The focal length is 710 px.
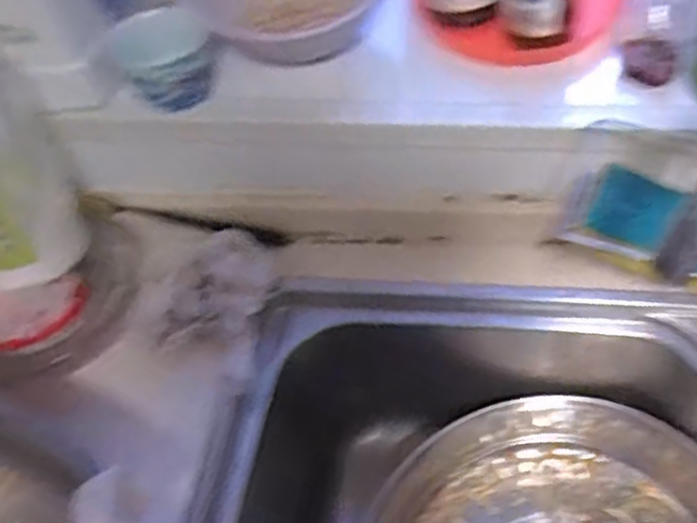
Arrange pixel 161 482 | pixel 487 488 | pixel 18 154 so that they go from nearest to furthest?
1. pixel 161 482
2. pixel 18 154
3. pixel 487 488

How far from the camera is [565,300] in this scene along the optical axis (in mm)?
610

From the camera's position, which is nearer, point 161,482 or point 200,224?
point 161,482

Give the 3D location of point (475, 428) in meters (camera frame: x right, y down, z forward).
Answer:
(0.136, 0.179, 0.740)

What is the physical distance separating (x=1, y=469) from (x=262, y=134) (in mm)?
338

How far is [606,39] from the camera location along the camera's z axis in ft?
1.897

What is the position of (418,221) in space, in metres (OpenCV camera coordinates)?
(0.066, -0.036, 0.656)

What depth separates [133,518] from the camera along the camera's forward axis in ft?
1.488

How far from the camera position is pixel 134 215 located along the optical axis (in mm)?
709

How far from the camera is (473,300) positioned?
64.0 cm

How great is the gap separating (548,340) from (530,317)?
13.0cm

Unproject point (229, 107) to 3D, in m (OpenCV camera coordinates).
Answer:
(-0.093, -0.125, 0.633)

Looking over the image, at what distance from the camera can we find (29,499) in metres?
0.586

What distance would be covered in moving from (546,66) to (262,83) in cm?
23.6

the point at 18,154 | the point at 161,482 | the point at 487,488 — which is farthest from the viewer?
the point at 487,488

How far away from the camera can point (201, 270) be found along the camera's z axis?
63.0 cm

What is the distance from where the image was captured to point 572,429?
725mm

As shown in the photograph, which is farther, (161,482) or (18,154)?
(18,154)

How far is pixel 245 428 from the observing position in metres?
0.585

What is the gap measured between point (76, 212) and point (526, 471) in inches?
19.46

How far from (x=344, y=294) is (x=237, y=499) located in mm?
195

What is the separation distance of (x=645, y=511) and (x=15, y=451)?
0.569 m

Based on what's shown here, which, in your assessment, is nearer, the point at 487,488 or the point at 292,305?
the point at 292,305
